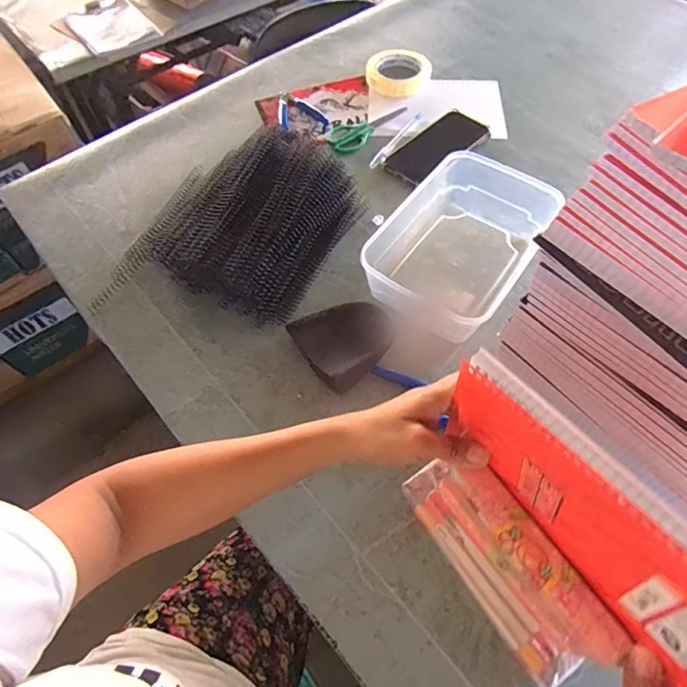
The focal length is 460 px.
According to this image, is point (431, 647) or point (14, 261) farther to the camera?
point (14, 261)

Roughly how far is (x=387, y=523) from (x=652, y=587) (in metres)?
0.23

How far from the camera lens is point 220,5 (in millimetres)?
1264

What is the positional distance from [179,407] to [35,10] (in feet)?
5.35

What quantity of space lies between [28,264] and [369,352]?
109.5cm

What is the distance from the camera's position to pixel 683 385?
0.29 meters

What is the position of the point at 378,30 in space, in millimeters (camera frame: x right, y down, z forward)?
(67, -600, 886)

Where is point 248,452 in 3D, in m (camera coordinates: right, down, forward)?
(-0.074, 0.085, 0.361)

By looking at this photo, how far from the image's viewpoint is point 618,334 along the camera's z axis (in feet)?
0.99

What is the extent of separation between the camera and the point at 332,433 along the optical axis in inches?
14.08

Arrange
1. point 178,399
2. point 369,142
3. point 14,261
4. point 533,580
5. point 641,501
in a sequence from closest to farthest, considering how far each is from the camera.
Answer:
point 641,501 < point 533,580 < point 178,399 < point 369,142 < point 14,261

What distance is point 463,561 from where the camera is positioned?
0.40 m

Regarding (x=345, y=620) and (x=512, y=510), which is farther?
(x=345, y=620)

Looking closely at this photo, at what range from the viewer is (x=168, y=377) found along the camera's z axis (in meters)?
0.52

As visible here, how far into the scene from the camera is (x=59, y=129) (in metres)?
1.04

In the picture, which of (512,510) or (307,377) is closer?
(512,510)

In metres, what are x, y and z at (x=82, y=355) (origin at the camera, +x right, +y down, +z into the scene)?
(-0.832, 0.037, 1.470)

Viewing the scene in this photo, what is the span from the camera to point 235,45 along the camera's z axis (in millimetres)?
1449

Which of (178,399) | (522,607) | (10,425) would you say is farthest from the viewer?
(10,425)

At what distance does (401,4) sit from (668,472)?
100.3 cm

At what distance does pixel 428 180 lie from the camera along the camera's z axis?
1.880 ft

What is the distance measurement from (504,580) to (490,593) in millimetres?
17

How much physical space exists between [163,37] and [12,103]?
0.40 meters
